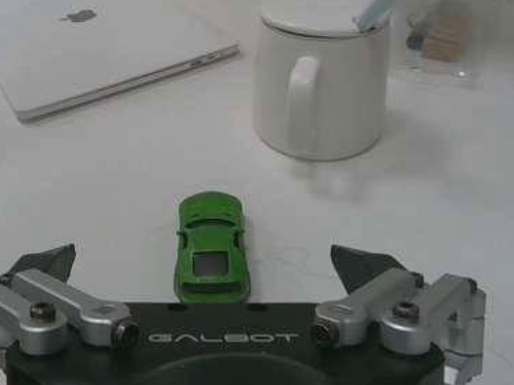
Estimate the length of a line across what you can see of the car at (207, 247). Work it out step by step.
Actual size ≈ 3.6 cm
Opposite edges: (178, 247), (245, 247)
Size in the image = 245 - 178 = 67 px
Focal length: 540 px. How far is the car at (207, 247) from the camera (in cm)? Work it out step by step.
Distance from the camera = focal length × actual size / size in the image = 540 × 3.6 / 67 = 29.0 cm
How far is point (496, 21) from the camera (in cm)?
52.8
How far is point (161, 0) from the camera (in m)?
0.604
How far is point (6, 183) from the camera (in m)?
0.375
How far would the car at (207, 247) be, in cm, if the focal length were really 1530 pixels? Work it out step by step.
Distance from the camera = focal length × actual size / size in the image = 1530 × 3.6 / 67 = 82.2 cm
